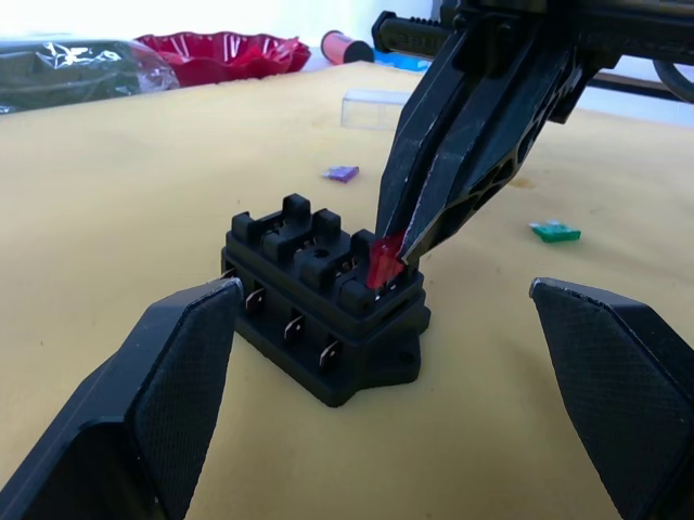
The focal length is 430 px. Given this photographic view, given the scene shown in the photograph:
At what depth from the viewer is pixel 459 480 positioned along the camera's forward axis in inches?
4.04

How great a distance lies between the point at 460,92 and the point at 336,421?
96 mm

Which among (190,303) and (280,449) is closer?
(190,303)

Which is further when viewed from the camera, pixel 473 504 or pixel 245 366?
pixel 245 366

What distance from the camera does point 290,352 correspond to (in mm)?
131

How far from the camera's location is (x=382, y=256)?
123 mm

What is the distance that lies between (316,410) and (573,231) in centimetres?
16.1

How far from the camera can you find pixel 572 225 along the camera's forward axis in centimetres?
22.4

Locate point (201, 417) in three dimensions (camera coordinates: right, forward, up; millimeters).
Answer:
(-26, 76, -30)

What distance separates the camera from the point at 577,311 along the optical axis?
86 mm

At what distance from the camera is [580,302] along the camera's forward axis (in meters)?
0.085

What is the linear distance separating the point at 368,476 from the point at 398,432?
0.051ft

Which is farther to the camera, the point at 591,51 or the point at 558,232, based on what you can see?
the point at 558,232

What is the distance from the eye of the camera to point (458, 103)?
114mm

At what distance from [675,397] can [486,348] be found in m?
0.082

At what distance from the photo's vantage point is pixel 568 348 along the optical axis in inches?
3.49

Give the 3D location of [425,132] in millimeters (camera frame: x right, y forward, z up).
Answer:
(21, 113, 32)
